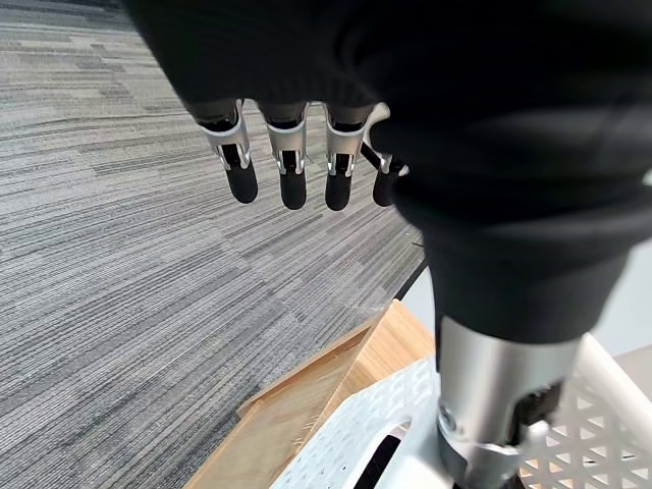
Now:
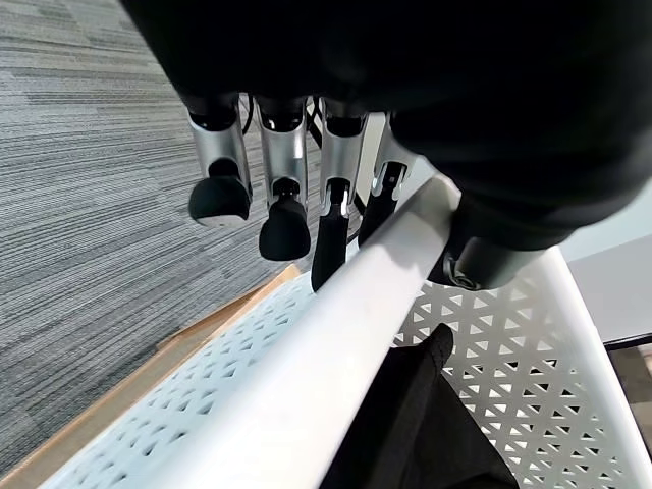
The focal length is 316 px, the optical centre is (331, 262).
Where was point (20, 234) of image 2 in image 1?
[92, 304]
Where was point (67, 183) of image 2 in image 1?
[135, 246]
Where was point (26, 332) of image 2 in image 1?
[100, 412]
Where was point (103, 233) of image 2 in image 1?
[172, 291]
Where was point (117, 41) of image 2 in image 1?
[171, 106]
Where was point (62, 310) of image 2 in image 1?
[136, 381]
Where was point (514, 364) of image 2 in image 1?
out of view
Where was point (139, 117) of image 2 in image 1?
[197, 172]
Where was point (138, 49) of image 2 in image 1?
hidden
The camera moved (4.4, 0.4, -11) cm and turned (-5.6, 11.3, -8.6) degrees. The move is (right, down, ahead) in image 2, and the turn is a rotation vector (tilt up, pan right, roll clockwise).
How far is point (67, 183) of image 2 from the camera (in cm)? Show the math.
In image 1: (135, 246)
Lens distortion: small
With the camera's turn undone = (135, 246) rotated by (5.6, -11.3, 8.6) degrees = (39, 170)
Shift in x = 39 - 67 = -28 px
Pixels from centre = 39 - 331 = -292 px
Depth = (focal length * move right - pixels from centre * move ahead) / shift = (316 * 4.4 - (-292) * (-11)) / (-28) = (1390.4 - 3212) / (-28) = -1821.6 / (-28) = 65.1 cm
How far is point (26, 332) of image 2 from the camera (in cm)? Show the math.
In image 1: (100, 412)
Lens distortion: small
With the camera's turn undone = (100, 412) rotated by (5.6, -11.3, 8.6) degrees = (-23, 355)
Shift in x = -23 - 26 = -49 px
Pixels from centre = -23 - 331 = -354 px
Depth = (focal length * move right - pixels from centre * move ahead) / shift = (316 * 4.4 - (-354) * (-11)) / (-49) = (1390.4 - 3894) / (-49) = -2503.6 / (-49) = 51.1 cm
